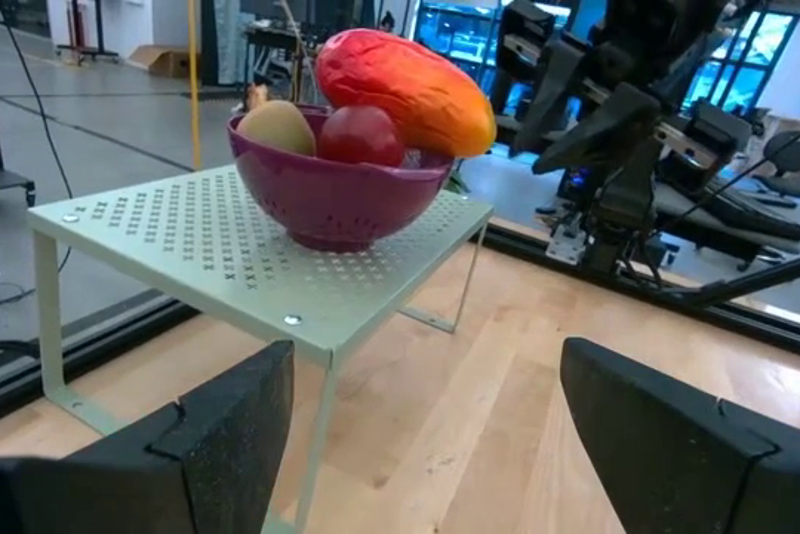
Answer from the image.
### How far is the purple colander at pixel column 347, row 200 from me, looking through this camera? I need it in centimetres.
26.3

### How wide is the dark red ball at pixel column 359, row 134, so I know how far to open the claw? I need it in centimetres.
3.0

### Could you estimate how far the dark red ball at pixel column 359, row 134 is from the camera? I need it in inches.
10.1

